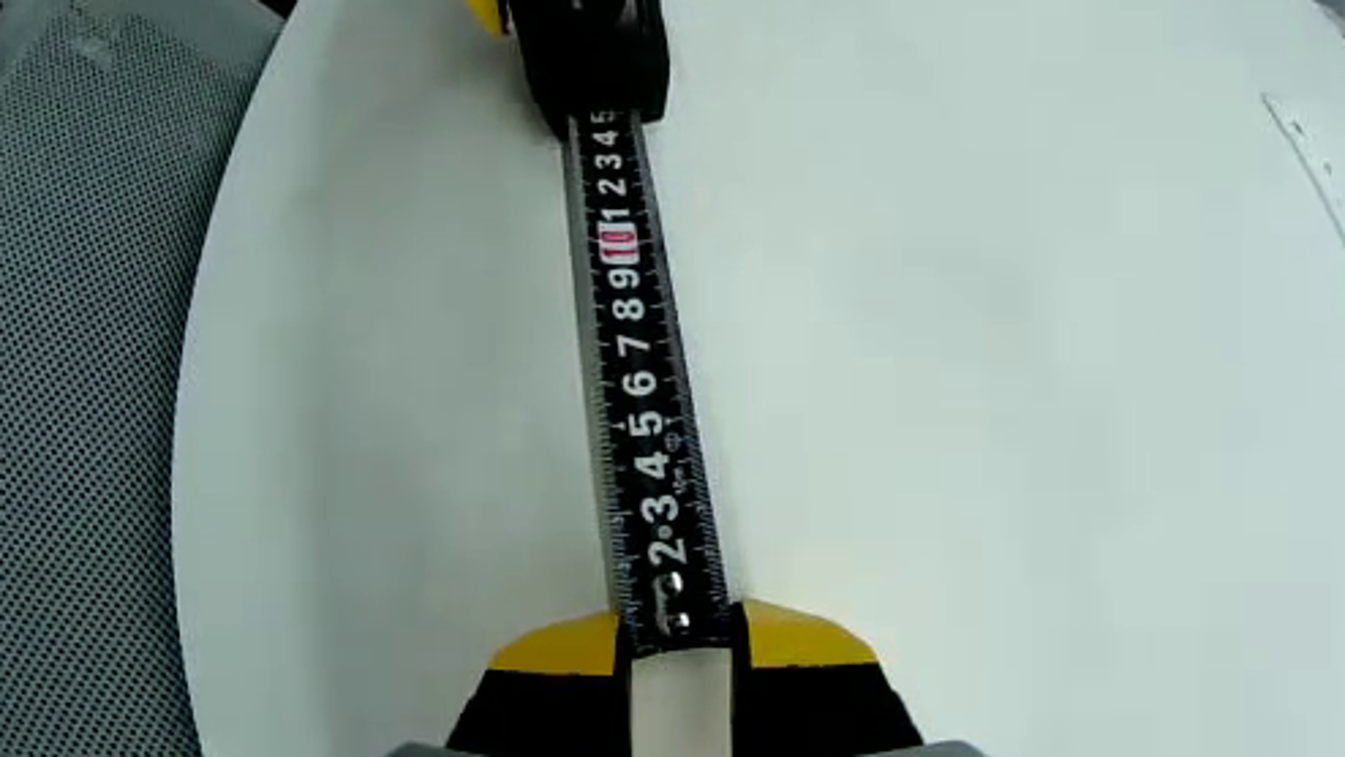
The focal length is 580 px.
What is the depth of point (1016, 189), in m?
0.165
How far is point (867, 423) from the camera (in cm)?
14.0
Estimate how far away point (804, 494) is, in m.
0.134
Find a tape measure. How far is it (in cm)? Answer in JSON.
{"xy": [668, 573], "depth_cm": 11.7}
